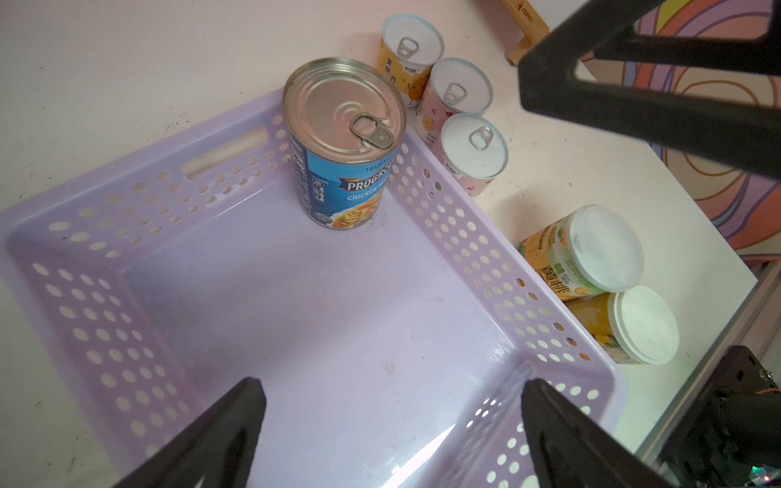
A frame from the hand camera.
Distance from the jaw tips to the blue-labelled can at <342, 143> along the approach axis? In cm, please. 12.8
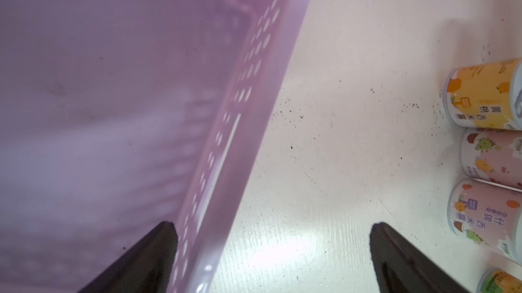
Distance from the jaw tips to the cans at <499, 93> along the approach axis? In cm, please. 13.7
